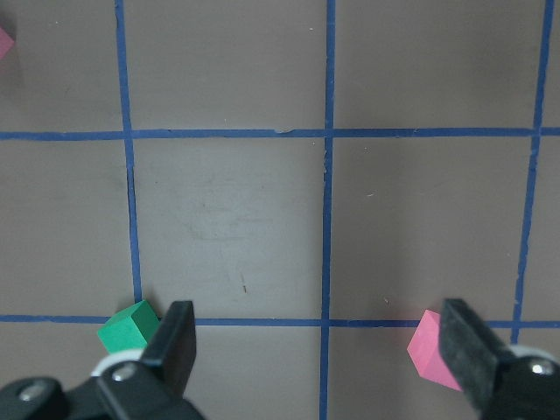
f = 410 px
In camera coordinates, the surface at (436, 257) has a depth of 49.9 cm.
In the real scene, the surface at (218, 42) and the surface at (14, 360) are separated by 49.1 cm, point to point.
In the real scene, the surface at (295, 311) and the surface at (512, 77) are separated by 37.5 cm, point to point.
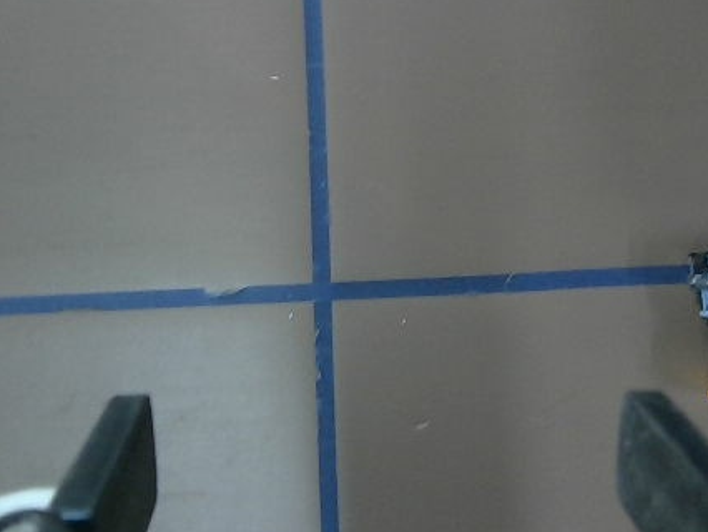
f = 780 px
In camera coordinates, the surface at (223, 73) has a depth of 41.0 cm.
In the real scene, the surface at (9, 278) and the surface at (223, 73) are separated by 16.1 cm, point to point.
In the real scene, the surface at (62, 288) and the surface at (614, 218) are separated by 29.8 cm, point to point.
